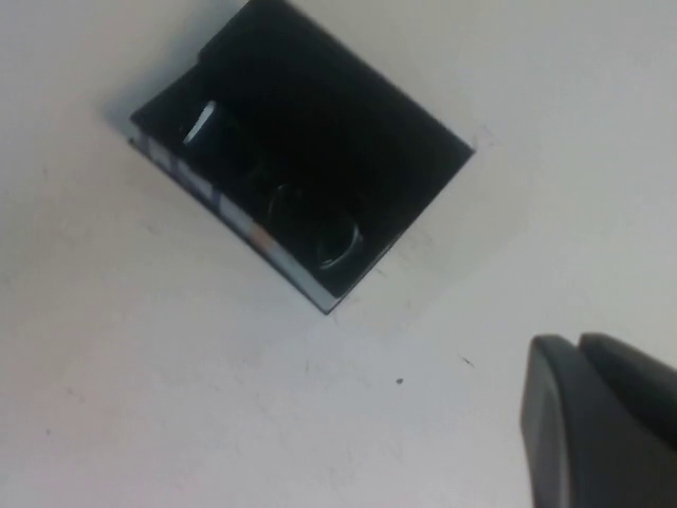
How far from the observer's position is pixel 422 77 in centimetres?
48.1

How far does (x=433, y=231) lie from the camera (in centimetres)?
44.0

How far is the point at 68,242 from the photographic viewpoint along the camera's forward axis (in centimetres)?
38.5

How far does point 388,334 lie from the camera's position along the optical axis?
40.8 cm

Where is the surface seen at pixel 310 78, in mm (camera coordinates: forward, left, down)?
(413, 12, -118)

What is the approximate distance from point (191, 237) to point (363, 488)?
18.5cm

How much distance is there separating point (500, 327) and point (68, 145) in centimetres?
30.4

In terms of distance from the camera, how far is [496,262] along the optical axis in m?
0.441

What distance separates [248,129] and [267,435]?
189 millimetres

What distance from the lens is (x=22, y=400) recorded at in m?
0.354

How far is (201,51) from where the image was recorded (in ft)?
1.389

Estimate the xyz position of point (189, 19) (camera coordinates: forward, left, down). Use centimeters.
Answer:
(45.4, 9.9, -17.1)

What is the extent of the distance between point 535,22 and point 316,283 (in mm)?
310

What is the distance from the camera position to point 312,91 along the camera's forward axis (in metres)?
0.411

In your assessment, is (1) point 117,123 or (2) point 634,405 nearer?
(2) point 634,405

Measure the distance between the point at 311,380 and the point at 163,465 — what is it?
97 mm

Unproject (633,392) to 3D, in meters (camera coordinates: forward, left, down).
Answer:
(0.099, -0.047, 0.020)

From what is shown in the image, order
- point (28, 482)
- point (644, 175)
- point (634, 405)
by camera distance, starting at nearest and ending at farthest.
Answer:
1. point (634, 405)
2. point (28, 482)
3. point (644, 175)

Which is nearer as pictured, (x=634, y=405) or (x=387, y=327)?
(x=634, y=405)

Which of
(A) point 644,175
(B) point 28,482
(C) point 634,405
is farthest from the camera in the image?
(A) point 644,175

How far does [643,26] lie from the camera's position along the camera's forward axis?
544 mm

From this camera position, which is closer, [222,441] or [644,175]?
[222,441]

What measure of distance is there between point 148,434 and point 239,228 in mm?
133
